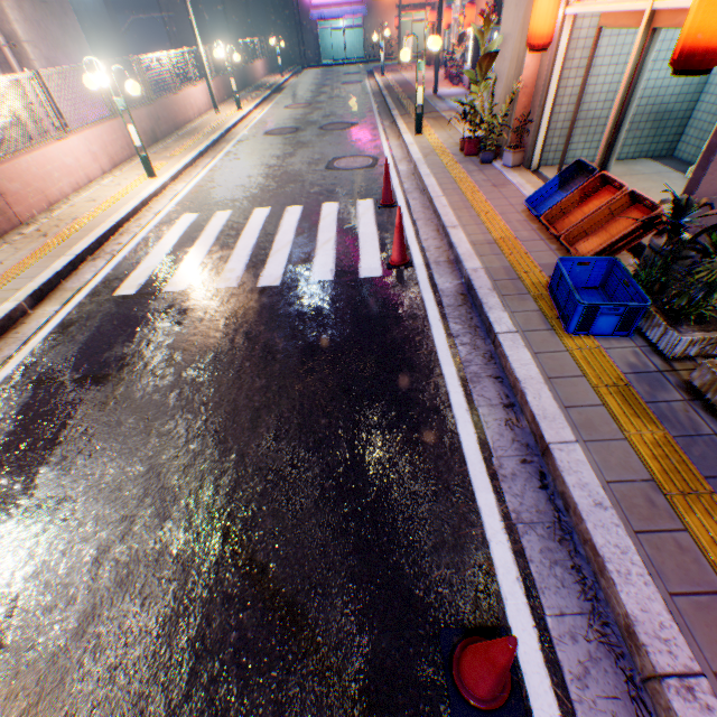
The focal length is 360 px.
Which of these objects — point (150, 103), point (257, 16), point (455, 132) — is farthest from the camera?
point (257, 16)

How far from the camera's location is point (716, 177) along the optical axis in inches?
140

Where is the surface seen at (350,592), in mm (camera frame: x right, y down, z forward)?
(-55, 1537, 2359)

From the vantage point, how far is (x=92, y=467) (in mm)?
3207

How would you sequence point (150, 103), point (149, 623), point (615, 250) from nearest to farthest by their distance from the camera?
1. point (149, 623)
2. point (615, 250)
3. point (150, 103)

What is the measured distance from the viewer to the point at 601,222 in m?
4.73

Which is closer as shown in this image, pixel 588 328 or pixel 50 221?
pixel 588 328

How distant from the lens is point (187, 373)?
13.2 feet

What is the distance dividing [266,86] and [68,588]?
2865 cm

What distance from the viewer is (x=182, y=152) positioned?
1113cm

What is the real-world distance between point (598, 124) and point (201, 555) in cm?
968

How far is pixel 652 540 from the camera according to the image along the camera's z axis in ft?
7.43

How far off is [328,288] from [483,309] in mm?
2150

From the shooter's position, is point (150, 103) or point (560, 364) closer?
point (560, 364)

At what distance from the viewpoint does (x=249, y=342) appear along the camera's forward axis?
436 cm

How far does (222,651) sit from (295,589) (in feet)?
1.69

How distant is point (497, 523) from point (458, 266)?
3.64m

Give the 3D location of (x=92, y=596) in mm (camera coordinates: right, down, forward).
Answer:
(-1818, 1626, 2449)

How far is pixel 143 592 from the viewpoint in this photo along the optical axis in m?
2.45

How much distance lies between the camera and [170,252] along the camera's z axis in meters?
6.38

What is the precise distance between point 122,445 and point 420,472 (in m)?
2.76

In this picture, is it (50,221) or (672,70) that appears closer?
(672,70)

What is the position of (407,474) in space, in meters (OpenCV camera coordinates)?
(0.40, 0.95, 2.94)
